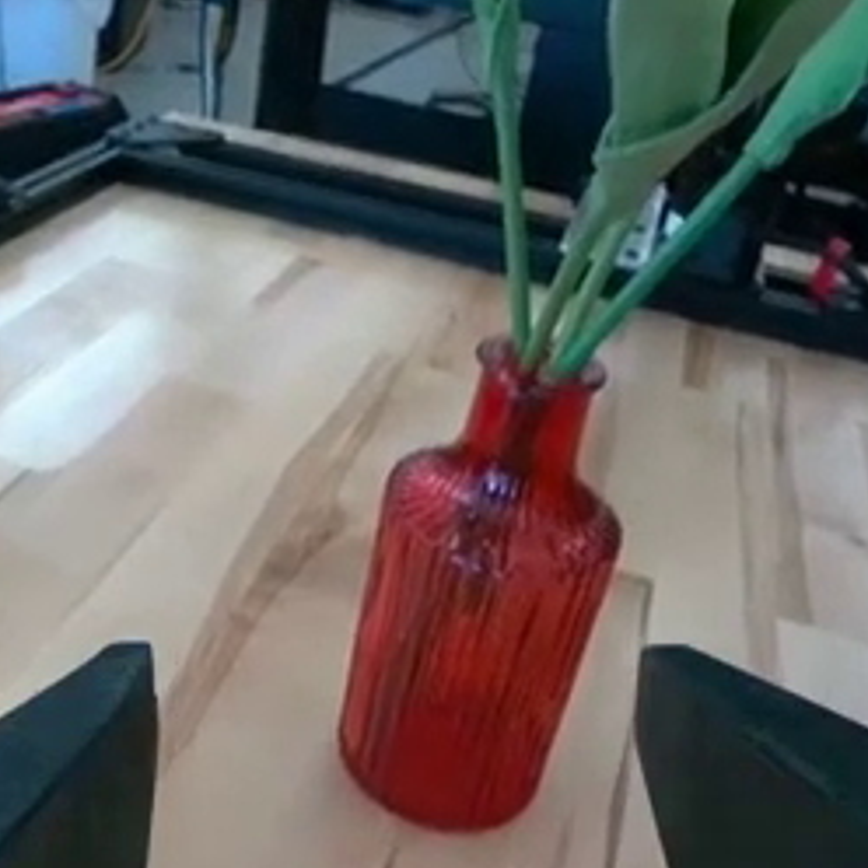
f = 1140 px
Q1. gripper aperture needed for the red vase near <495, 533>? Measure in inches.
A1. ~2.2 inches.

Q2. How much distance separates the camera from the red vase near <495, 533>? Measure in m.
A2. ~0.261 metres.

